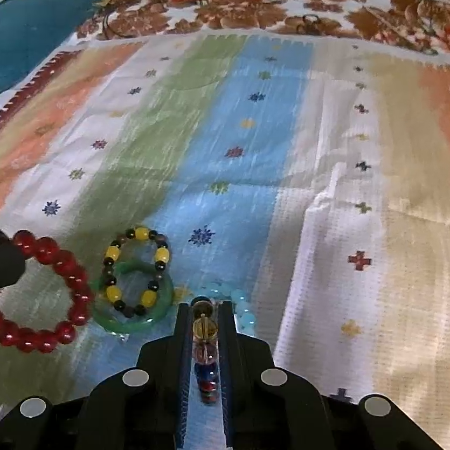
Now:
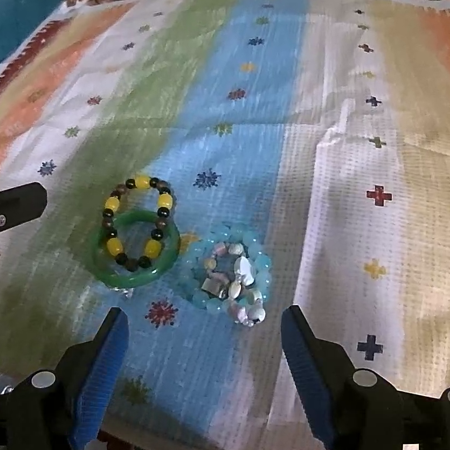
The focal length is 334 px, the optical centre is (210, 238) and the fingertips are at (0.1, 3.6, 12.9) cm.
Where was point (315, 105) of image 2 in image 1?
[307, 168]
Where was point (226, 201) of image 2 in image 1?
[218, 259]
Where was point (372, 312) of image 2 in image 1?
[345, 368]
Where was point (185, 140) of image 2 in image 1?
[183, 195]
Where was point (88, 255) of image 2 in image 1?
[87, 298]
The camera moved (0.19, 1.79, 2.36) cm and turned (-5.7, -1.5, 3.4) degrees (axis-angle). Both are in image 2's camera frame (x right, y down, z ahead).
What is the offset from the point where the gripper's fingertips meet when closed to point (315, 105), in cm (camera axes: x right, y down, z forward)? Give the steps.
Same point in image 1: (307, 168)
Lens distortion: too large to triangulate
Estimated depth ≈ 29.4 cm
Right of the camera ≈ 10.2 cm
Down from the camera ≈ -13.0 cm
From the fingertips = (right, down, depth) − fingertips = (10.2, -13.0, 29.4) − (0.1, 3.6, 12.9) = (10.1, -16.6, 16.5) cm
Between the fingers? no
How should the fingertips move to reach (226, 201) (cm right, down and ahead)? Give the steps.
Same point in image 1: (218, 259)
Lens distortion: small
Without the rotation = (218, 259) rotated by (5.7, 1.5, -3.4) degrees = (227, 225)
Parallax in y = 225 − 201 = 24 px
Pixels from centre = 225 − 238 = -13 px
Depth = (focal length × move down − pixels from centre × move ahead) ÷ parallax = (334 × 1.79 − (-13) × 2.36) ÷ 24 = (597.86 − (-30.68)) ÷ 24 = 628.54 ÷ 24 = 26.2 cm
Right of the camera = (x − centre x) × depth ÷ focal length = (226 − 210) × 26.2 ÷ 334 = 1.3 cm
Down from the camera = (y − centre y) × depth ÷ focal length = (201 − 238) × 26.2 ÷ 334 = -2.9 cm
From the fingertips = (right, down, depth) − fingertips = (1.3, -2.9, 26.2) − (0.1, 3.6, 12.9) = (1.2, -6.5, 13.3) cm
Between the fingers? no
